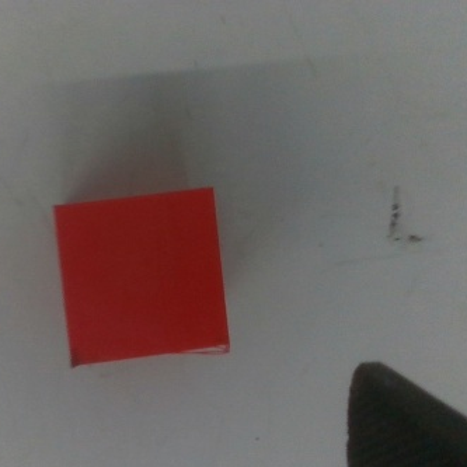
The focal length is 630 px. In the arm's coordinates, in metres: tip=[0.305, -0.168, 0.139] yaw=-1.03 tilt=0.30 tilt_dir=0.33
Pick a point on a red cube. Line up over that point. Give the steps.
Red cube: at (139, 275)
Going straight down, the gripper lands at: (140, 331)
Offset right in the picture ≈ 0.001 m
Offset up in the picture ≈ 0.017 m
Picture right, in the arm's axes = (cos(yaw), sin(yaw)) = (cos(-1.03), sin(-1.03)) = (0.515, -0.857)
Picture up, in the arm's axes = (-sin(yaw), cos(yaw)) = (0.857, 0.515)
Move = offset right × picture right + offset up × picture up = 0.001 × (0.515, -0.857) + 0.017 × (0.857, 0.515) = (0.015, 0.008) m
Goal = tip + move = (0.305, -0.168) + (0.015, 0.008) = (0.320, -0.160) m
Distance to move = √(0.015² + 0.008²) = 0.017 m
Lined up before moving (within 0.02 m)? 0.017 < 0.02, so yes
